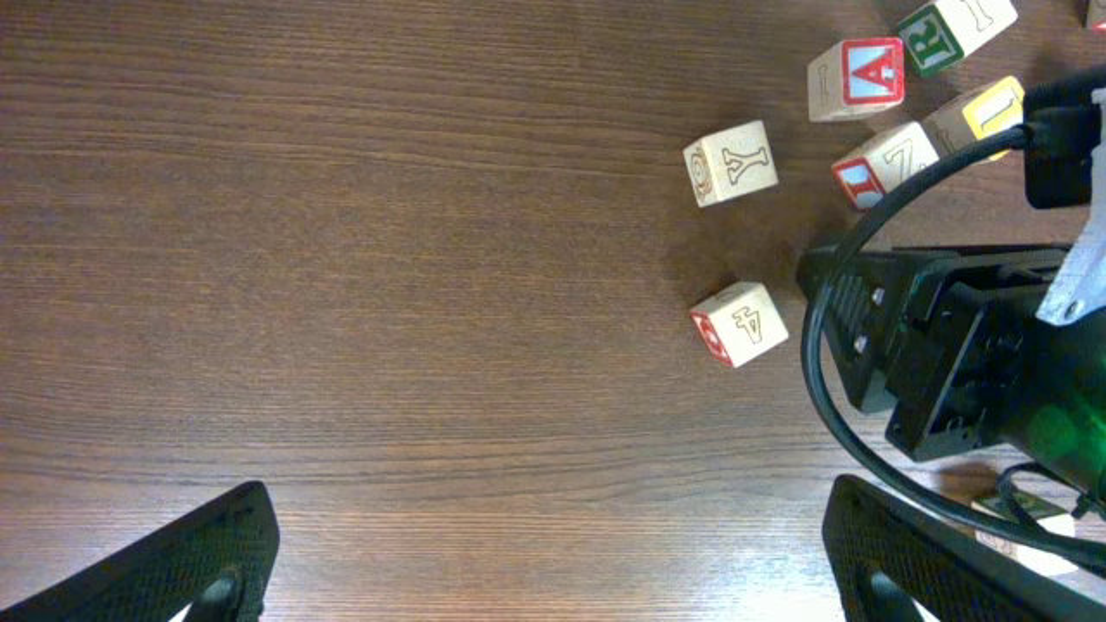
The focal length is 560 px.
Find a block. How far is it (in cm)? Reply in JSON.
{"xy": [731, 165], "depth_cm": 25.7}
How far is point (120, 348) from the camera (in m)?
0.274
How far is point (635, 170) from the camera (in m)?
0.285
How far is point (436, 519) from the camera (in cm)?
29.1
